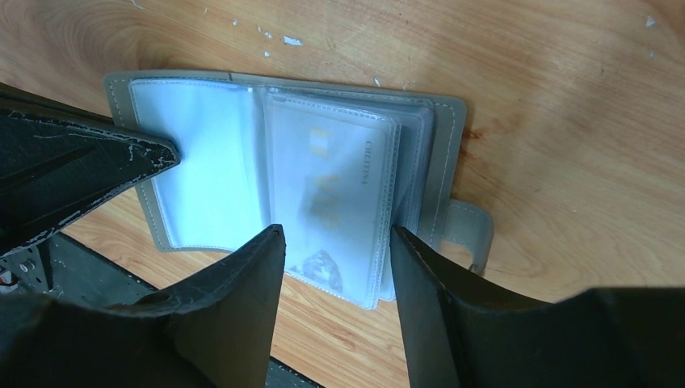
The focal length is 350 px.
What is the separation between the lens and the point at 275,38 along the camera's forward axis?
0.460ft

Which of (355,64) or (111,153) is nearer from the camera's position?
(355,64)

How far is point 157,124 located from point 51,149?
0.141ft

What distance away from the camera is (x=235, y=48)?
148mm

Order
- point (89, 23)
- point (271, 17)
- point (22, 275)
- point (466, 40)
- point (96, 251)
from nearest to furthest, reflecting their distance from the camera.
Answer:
1. point (466, 40)
2. point (271, 17)
3. point (89, 23)
4. point (96, 251)
5. point (22, 275)

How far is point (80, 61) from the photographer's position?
7.24 inches

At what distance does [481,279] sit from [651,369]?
0.059 meters

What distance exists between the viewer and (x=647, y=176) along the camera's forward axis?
11.6cm

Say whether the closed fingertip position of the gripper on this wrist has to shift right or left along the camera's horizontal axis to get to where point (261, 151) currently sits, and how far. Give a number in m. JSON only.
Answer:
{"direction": "left", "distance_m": 0.029}

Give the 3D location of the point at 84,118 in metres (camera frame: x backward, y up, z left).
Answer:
(-0.148, 0.032, 0.110)

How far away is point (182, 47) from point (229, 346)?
0.138 metres

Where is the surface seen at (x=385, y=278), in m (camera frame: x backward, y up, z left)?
(-0.159, -0.040, -0.021)

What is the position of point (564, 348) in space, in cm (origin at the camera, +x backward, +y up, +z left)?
(-4.0, -1.8, -2.7)

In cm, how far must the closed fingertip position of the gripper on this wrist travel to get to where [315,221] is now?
1.0

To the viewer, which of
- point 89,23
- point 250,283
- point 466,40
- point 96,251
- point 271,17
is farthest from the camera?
point 96,251

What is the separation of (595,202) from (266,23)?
143mm

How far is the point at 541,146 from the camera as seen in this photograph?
0.123 metres

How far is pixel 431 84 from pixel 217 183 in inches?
4.50

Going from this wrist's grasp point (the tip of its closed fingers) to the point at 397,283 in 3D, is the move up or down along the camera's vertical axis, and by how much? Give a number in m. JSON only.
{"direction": "down", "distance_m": 0.018}

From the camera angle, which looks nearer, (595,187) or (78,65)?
(595,187)

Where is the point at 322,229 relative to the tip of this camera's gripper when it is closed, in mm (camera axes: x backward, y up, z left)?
(-7, 1, 1)

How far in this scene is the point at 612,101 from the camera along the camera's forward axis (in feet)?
0.360

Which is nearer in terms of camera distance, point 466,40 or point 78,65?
point 466,40

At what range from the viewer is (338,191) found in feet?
0.474

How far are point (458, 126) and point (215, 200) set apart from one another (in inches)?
4.97

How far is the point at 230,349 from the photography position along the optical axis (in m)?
0.077

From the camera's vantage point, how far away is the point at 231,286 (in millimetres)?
81
